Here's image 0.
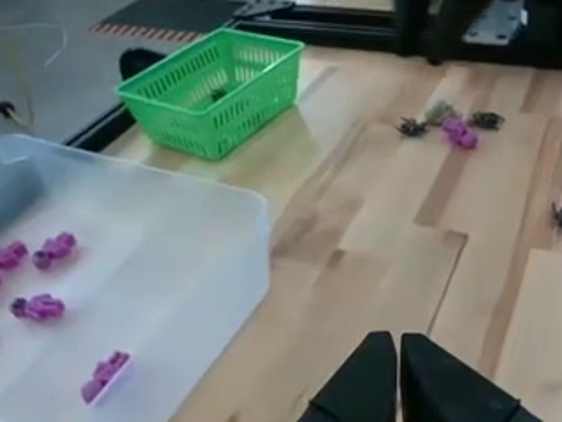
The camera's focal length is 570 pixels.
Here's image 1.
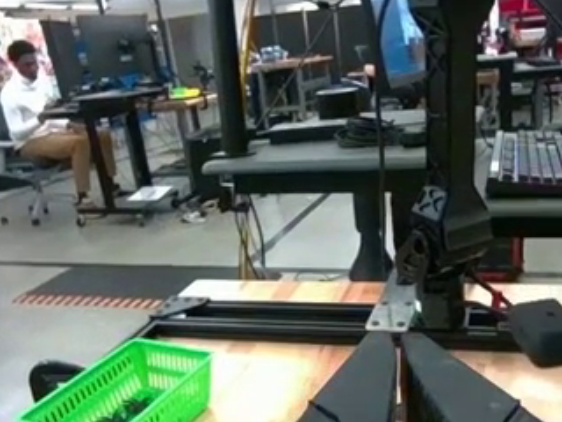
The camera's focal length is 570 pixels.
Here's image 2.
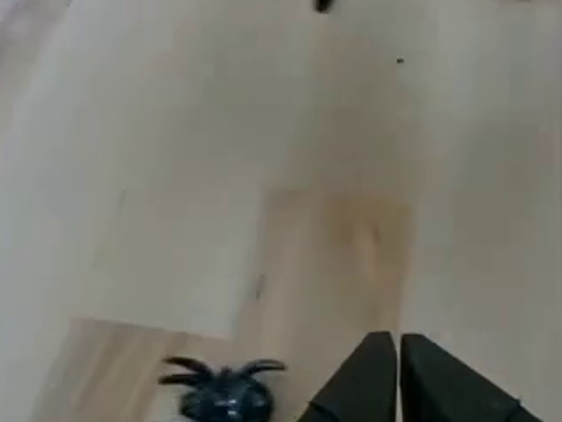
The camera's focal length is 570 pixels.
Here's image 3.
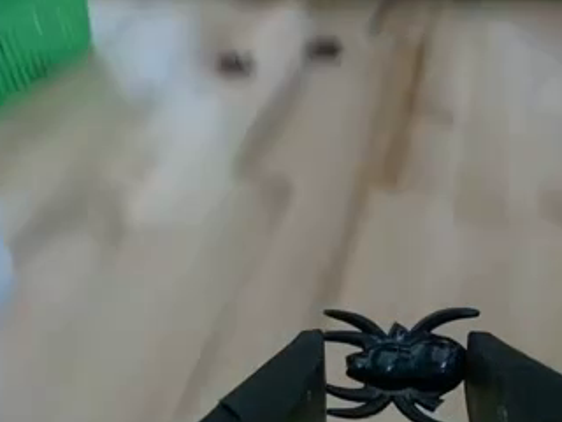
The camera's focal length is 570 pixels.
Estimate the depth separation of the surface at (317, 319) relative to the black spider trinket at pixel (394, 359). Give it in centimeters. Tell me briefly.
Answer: The surface at (317, 319) sits 14.3 cm further back.
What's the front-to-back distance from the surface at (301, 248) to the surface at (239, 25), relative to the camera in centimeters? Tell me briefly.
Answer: About 21.1 cm.
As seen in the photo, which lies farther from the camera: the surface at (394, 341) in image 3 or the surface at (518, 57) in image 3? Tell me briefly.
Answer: The surface at (518, 57) in image 3 is further away.
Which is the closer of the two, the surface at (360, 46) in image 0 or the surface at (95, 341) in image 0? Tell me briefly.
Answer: The surface at (95, 341) in image 0 is nearer.
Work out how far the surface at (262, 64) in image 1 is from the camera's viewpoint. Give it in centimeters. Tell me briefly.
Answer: Maybe 532.1 cm.
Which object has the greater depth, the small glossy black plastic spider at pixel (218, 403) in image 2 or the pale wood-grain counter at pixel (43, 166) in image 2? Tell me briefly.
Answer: The pale wood-grain counter is deeper.
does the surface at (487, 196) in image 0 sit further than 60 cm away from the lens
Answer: nope
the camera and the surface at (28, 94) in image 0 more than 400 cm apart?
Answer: nope
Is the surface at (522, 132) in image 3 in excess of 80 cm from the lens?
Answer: nope
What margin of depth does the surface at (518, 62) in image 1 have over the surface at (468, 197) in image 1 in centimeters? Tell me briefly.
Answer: Estimated 292.7 cm.
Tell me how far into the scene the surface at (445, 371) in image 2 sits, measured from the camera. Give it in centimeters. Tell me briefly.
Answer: Maybe 8.3 cm.
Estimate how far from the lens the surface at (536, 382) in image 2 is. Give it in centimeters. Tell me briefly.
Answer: I'd say 13.3 cm.
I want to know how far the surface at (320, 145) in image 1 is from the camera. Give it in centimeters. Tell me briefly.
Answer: I'd estimate 111.8 cm.
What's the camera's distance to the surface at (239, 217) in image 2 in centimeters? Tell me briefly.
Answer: Depth: 16.6 cm.
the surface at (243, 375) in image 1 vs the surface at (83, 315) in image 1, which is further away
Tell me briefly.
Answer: The surface at (83, 315) in image 1 is farther.
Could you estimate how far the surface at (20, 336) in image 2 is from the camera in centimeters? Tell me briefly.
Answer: Close to 15.4 cm.
